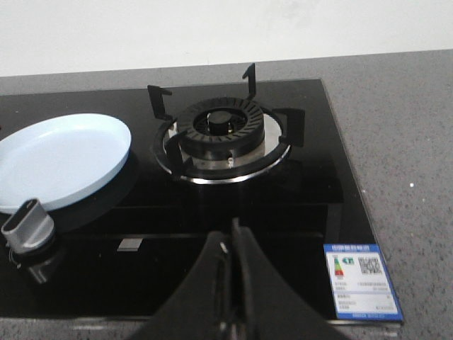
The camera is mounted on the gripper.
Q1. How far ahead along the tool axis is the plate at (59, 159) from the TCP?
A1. Still 31.4 centimeters.

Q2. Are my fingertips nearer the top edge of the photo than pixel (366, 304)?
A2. Yes.

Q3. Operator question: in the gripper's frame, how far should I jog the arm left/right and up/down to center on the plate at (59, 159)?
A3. It's 21.2 centimeters left and 8.1 centimeters down.

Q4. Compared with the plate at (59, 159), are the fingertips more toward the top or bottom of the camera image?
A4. The fingertips are closer to the bottom edge than the plate at (59, 159).

